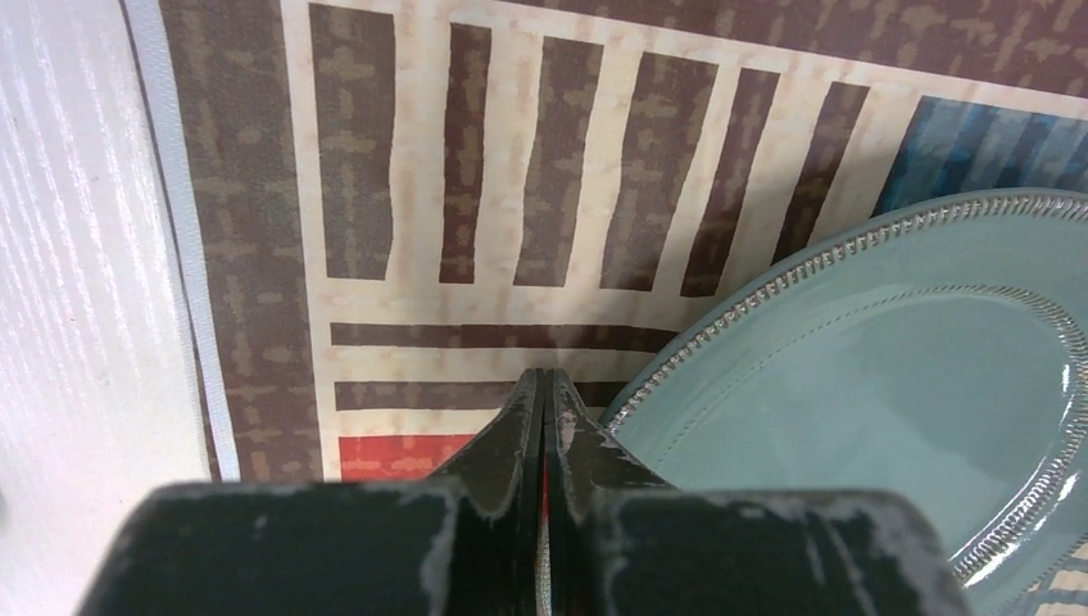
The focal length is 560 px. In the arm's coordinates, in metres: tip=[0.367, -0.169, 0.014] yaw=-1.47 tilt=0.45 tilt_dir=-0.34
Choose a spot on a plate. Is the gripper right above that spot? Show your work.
Plate: at (882, 372)
Going straight down, the gripper lands at: (544, 377)
Error right in the image ≈ 0.104 m
Error up in the image ≈ -0.009 m
Image right, in the arm's axes = (cos(yaw), sin(yaw)) = (cos(-1.47), sin(-1.47)) = (0.101, -0.995)
Image up, in the arm's axes = (-sin(yaw), cos(yaw)) = (0.995, 0.101)
Move = error right × image right + error up × image up = 0.104 × (0.101, -0.995) + (-0.009) × (0.995, 0.101) = (0.002, -0.104) m
New position = tip + move = (0.367, -0.169) + (0.002, -0.104) = (0.369, -0.273) m
Distance to move = √(0.002² + (-0.104)²) = 0.104 m
Lined up (within 0.02 m)? 0.104 ≥ 0.02, so no
